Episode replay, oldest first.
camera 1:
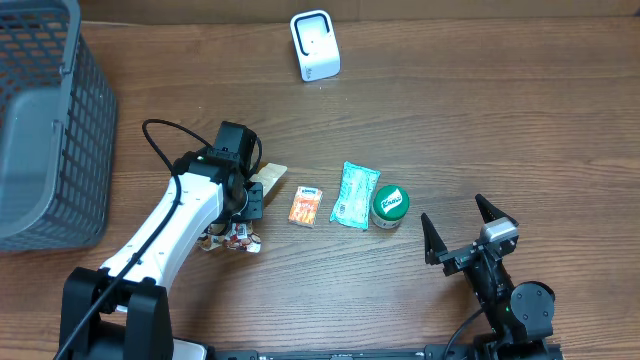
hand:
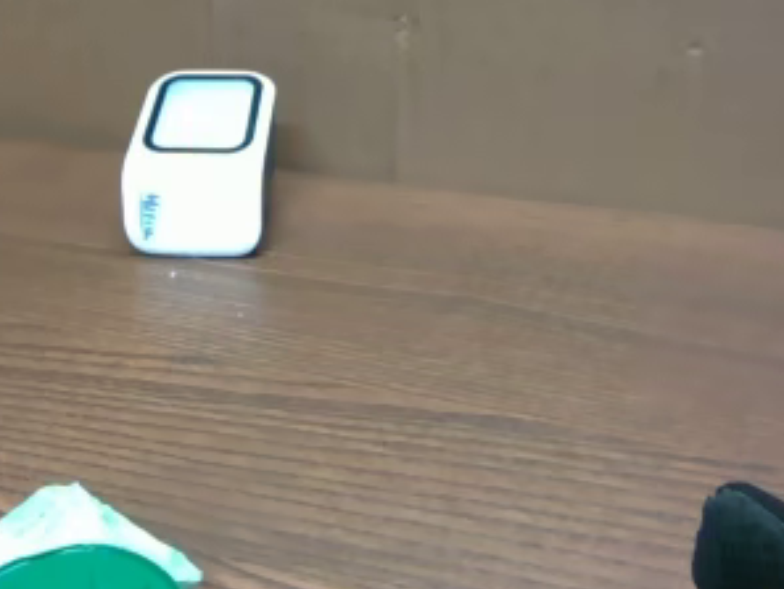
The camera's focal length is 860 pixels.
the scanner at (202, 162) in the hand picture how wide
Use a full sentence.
The scanner at (202, 162) in the hand picture is approximately 9.3 centimetres in width.
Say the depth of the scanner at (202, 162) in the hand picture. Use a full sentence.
Along the camera's viewing axis, the scanner at (202, 162) in the hand picture is 53.4 centimetres out.
